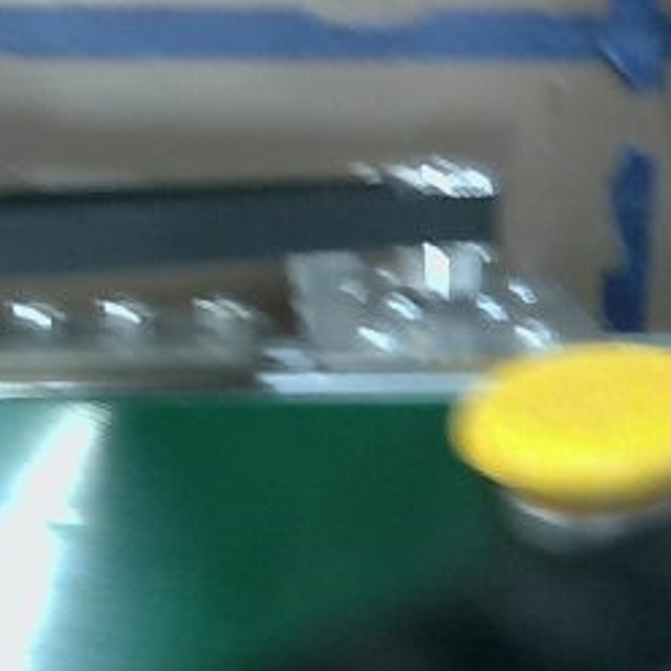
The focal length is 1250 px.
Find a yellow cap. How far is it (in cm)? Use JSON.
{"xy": [604, 426], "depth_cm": 18.7}
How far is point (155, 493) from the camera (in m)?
0.193
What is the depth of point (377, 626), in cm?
17.7
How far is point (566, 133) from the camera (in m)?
0.251
